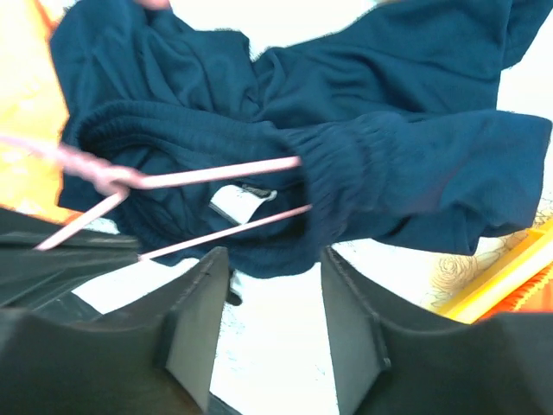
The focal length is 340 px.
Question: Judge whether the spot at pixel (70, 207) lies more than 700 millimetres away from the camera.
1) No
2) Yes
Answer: 1

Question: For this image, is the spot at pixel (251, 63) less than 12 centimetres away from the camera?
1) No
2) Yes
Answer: 1

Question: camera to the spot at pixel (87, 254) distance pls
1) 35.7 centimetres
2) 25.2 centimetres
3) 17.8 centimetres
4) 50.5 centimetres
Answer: 3

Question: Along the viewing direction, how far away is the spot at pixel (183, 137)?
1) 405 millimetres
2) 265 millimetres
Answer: 2

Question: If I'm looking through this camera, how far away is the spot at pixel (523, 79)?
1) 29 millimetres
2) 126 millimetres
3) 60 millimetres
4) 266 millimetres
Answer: 4

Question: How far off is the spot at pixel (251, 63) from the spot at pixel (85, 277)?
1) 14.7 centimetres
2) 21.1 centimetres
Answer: 2

